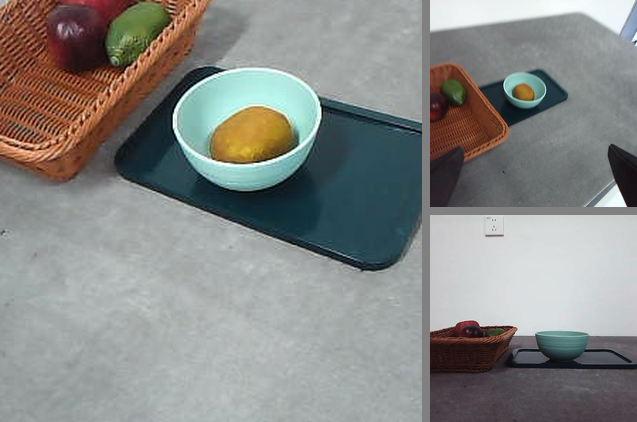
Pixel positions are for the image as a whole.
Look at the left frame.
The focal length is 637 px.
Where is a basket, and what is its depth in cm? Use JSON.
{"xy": [13, 95], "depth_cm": 64.9}
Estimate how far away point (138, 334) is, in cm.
46.9
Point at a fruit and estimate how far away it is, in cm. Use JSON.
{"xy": [252, 135], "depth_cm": 51.8}
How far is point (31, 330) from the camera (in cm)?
48.2
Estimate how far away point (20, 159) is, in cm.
52.1
